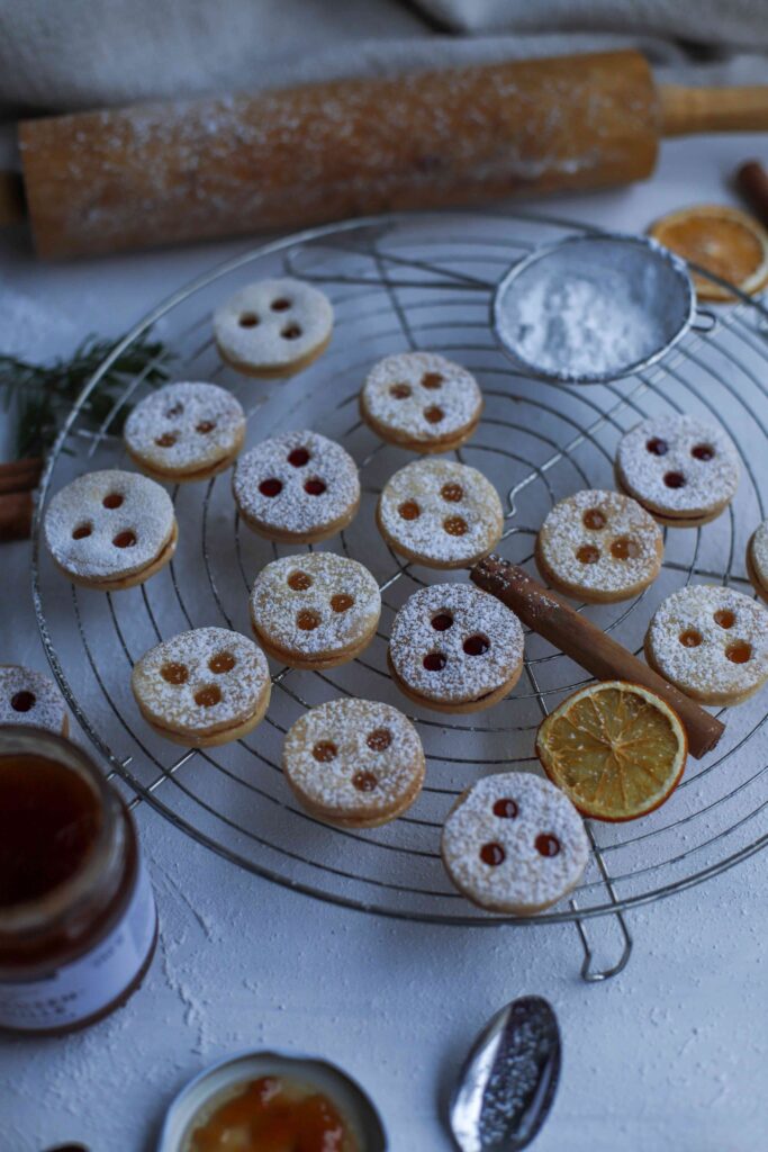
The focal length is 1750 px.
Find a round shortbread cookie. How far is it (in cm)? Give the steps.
Location: (515, 844)
Edge pixels: (446, 819), (583, 869)
Size in the image = √((583 - 446)² + (869 - 819)²) = 146 px
Real size ≈ 4.3 cm
Distance = focal length · real size / size in the image = 1750 · 4.3 / 146 = 51.5 cm
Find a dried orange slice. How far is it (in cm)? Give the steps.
Location: (614, 750)
Edge pixels: (539, 732), (684, 766)
Size in the image = √((684 - 539)² + (766 - 732)²) = 149 px
Real size ≈ 4.6 cm
Distance = focal length · real size / size in the image = 1750 · 4.6 / 149 = 54.0 cm
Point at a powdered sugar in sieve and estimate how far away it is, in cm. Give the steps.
Location: (592, 307)
Edge pixels: (495, 326), (690, 289)
Size in the image = √((690 - 495)² + (326 - 289)²) = 198 px
Real size ≈ 7.5 cm
Distance = focal length · real size / size in the image = 1750 · 7.5 / 198 = 66.3 cm
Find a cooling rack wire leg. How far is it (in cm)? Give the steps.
Location: (622, 925)
Edge pixels: (587, 824), (605, 979)
Size in the image = √((605 - 587)² + (979 - 824)²) = 156 px
Real size ≈ 4.8 cm
Distance = focal length · real size / size in the image = 1750 · 4.8 / 156 = 53.8 cm
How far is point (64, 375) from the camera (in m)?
0.648
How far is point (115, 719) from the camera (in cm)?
57.9
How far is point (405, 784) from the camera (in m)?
0.536
